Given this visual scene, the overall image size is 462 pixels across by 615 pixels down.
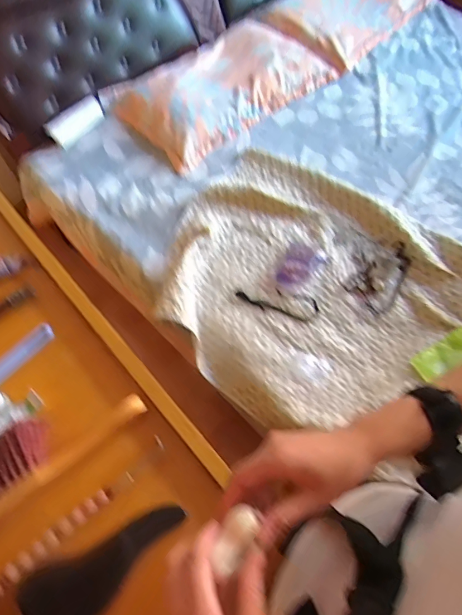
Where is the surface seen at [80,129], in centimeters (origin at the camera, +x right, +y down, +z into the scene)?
(-47.5, -56.3, 130.4)

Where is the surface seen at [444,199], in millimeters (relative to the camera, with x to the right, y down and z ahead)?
(647, -326, 1247)

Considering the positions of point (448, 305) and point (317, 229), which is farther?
point (317, 229)

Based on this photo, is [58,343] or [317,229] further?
[317,229]

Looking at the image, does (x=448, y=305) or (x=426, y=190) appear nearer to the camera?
(x=448, y=305)

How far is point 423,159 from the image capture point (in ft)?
4.210

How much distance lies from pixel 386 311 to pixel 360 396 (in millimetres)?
257

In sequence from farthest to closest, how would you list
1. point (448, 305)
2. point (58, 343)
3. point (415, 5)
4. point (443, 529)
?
point (415, 5) > point (448, 305) > point (58, 343) > point (443, 529)

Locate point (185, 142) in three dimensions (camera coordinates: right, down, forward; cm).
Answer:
(-13.5, -49.2, 122.8)

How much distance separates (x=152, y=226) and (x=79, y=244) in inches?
10.49

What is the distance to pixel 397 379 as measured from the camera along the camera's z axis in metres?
0.951

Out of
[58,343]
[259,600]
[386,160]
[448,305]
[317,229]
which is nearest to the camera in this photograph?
[259,600]

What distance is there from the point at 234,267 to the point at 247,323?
174mm

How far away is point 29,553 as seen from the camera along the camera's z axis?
1.429ft

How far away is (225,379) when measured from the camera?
1.039 m

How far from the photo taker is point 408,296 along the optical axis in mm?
1076

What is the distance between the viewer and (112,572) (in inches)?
17.71

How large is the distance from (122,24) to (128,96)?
210 mm

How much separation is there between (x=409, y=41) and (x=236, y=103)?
70.3cm

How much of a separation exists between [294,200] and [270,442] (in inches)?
37.16

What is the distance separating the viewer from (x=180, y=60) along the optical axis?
4.370 ft

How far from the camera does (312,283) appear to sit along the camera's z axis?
1.094 m

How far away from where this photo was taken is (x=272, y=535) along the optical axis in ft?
1.111
